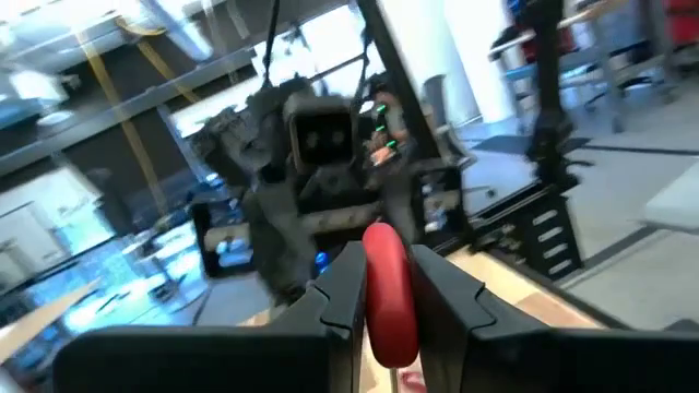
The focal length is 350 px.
Camera-to-spot at 95,15 range, in feet? Answer in a sentence.
Looking through the camera, the spot at 95,15 is about 10.4 ft away.
Quick one: depth of the spot at 352,358, in feet? Answer in a sentence.
The spot at 352,358 sits 0.2 ft from the camera.
Given the spot at 590,74 and the spot at 347,106, return the one farther from the camera. Answer in a sentence.
Between the spot at 590,74 and the spot at 347,106, the more distant from the lens is the spot at 590,74.
